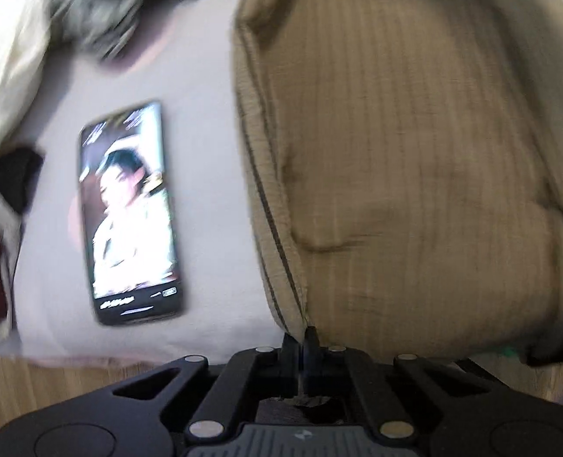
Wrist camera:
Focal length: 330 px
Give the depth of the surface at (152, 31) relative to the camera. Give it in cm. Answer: 26.1 cm.
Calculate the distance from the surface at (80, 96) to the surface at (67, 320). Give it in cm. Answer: 21.5 cm.
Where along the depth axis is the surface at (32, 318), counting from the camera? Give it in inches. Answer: 9.7 in.
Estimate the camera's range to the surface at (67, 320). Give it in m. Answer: 0.238 m.
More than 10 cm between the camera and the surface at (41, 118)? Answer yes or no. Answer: Yes.
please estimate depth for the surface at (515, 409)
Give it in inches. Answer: 2.0 in.
